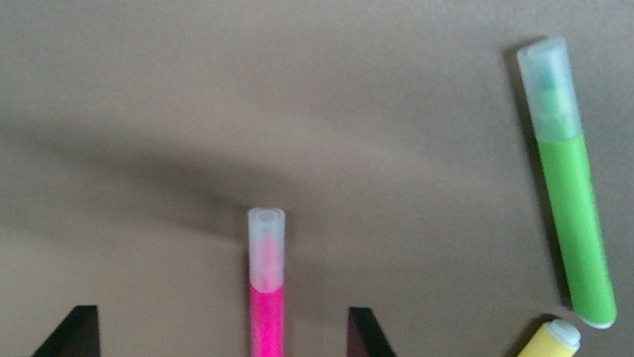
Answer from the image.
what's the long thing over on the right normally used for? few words Marking or highlighting
How far is the pink marker @ (267, 351) from where the fingertips are? 0.070 m
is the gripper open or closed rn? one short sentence The gripper is open.
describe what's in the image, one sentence Pink and green markers with translucent caps and part of a yellow one lie on a plain grey-brown surface, with two dark gripper fingertips at the bottom edge.
